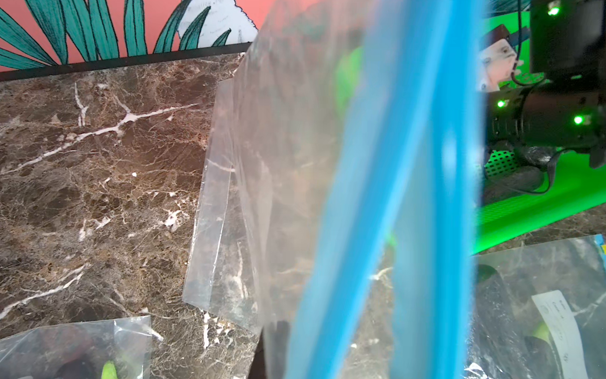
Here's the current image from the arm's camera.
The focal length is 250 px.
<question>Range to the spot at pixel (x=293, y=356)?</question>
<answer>76 mm</answer>
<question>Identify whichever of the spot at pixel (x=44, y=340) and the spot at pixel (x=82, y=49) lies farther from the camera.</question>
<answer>the spot at pixel (x=82, y=49)</answer>
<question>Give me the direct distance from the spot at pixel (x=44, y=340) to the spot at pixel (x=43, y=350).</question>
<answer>10 mm</answer>
